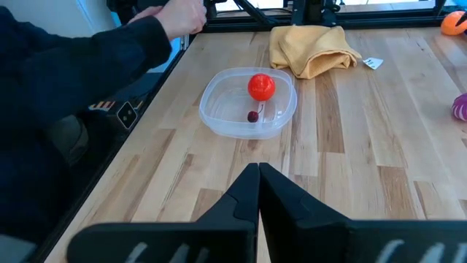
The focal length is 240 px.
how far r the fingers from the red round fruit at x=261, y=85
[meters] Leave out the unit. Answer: 0.37
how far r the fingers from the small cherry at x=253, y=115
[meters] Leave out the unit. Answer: 0.34
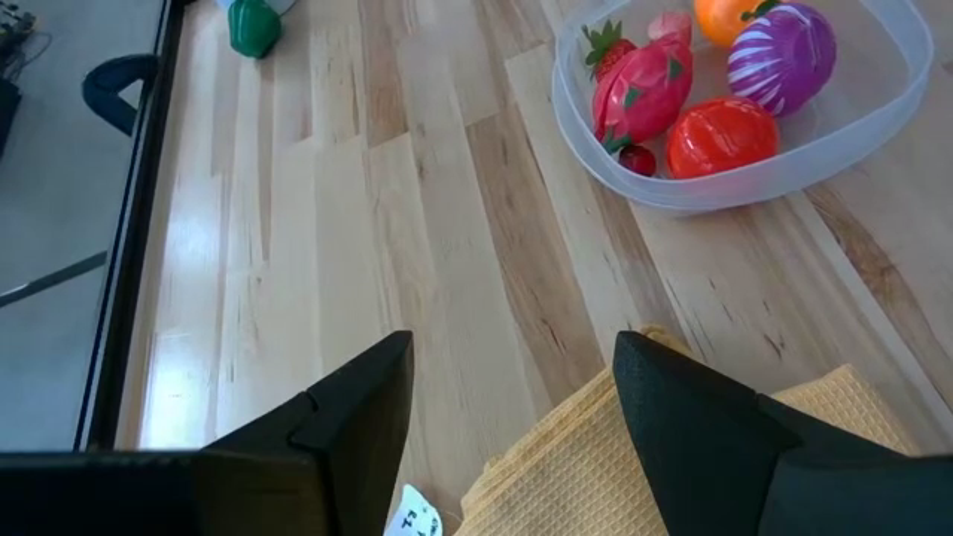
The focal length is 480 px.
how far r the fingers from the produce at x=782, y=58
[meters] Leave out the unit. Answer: 0.24
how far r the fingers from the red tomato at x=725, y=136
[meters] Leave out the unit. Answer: 0.21
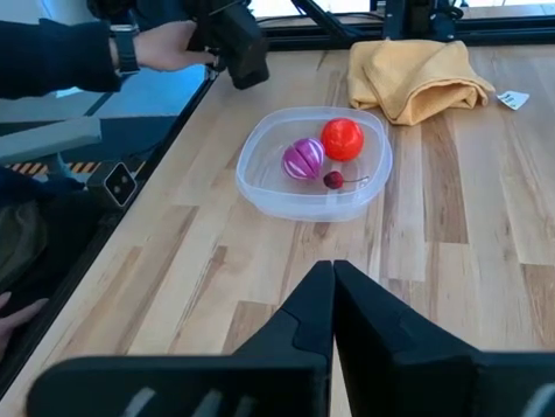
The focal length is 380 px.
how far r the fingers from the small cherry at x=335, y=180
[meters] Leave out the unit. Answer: 0.34
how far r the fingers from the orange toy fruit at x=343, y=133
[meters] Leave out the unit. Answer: 0.37
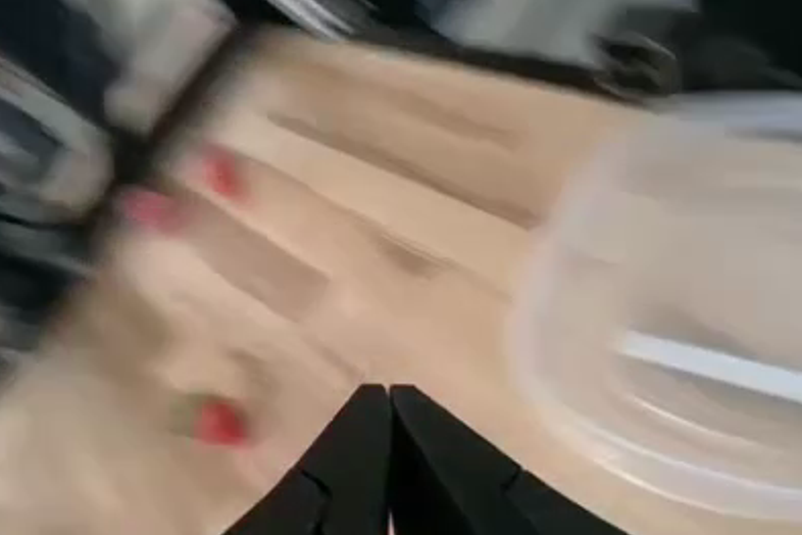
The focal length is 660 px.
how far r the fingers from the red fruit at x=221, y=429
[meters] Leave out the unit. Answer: 0.33
